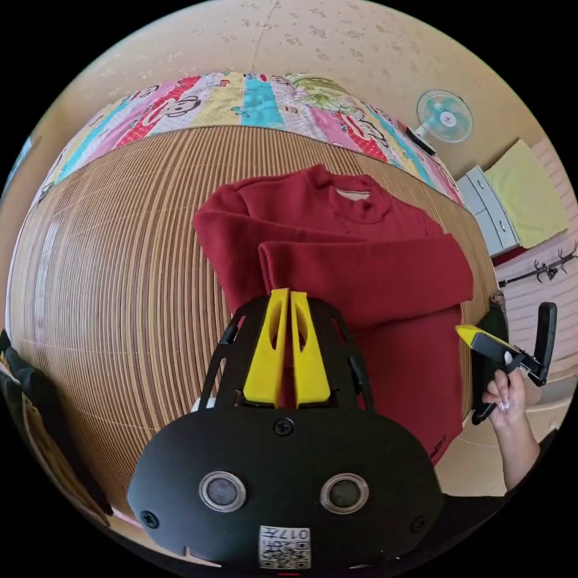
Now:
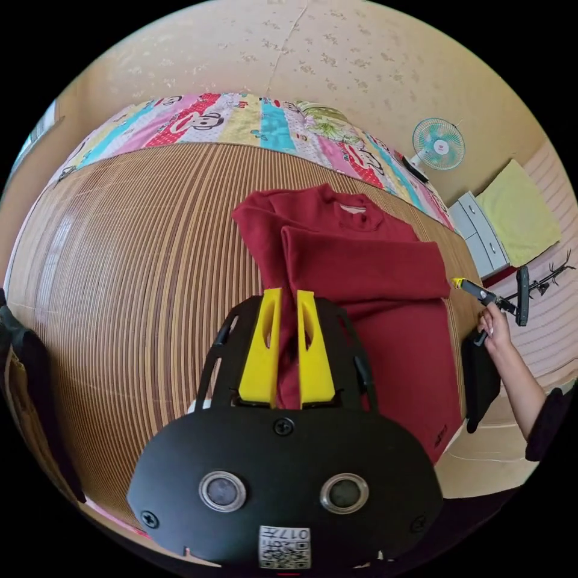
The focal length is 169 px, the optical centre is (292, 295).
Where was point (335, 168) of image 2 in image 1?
[331, 141]
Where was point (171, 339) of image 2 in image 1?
[151, 367]
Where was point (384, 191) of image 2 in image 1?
[389, 164]
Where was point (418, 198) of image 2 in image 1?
[426, 172]
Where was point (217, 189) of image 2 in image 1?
[186, 182]
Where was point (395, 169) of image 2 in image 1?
[399, 140]
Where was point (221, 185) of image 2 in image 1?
[192, 177]
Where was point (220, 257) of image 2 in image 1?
[191, 268]
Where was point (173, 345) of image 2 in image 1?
[154, 373]
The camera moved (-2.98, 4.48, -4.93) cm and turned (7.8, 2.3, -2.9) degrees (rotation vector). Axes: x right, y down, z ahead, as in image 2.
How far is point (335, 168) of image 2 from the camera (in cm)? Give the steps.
In image 1: (331, 141)
Lens distortion: too large to triangulate
Depth ≈ 50.8 cm
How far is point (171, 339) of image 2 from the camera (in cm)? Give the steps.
In image 1: (151, 367)
Lens distortion: too large to triangulate
Depth ≈ 19.3 cm
